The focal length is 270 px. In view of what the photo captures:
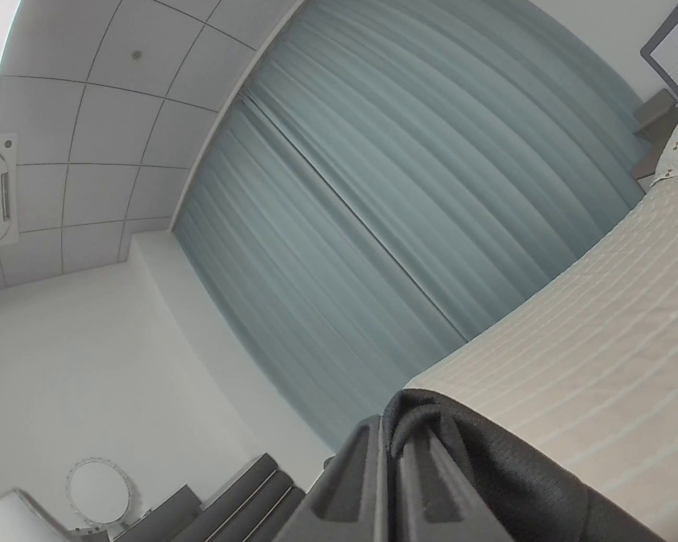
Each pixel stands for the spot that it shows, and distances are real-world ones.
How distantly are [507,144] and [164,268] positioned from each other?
117.44 inches

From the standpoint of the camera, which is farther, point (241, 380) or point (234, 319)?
point (234, 319)

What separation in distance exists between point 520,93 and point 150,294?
3.28 metres

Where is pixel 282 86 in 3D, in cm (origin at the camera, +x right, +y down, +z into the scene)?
(-46.1, -137.2, 181.4)

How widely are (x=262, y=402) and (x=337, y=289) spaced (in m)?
1.26

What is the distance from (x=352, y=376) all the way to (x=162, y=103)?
251.2 centimetres

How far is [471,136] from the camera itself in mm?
1262

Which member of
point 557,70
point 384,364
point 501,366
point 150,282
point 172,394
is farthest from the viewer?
point 150,282

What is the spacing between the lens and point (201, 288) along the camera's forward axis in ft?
8.60

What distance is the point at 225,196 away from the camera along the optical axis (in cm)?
228.2

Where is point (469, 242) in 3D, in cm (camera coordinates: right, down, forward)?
(71.3, -16.4, 136.7)

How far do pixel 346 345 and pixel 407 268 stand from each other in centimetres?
73.6

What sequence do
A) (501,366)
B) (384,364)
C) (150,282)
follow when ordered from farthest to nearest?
(150,282), (384,364), (501,366)

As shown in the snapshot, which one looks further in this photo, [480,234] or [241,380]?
[241,380]

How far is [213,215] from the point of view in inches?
94.69

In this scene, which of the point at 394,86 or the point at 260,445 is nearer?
the point at 394,86

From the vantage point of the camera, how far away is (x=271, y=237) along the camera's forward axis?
207.3 cm

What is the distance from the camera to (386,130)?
149.5 cm

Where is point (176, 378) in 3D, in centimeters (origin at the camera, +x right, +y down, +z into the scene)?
(-148.9, 94.1, 219.3)

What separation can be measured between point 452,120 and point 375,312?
1.26 m

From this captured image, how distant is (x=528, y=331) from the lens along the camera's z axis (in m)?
0.77

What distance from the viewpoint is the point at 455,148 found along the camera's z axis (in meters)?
1.32

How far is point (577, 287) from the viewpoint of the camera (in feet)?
2.27
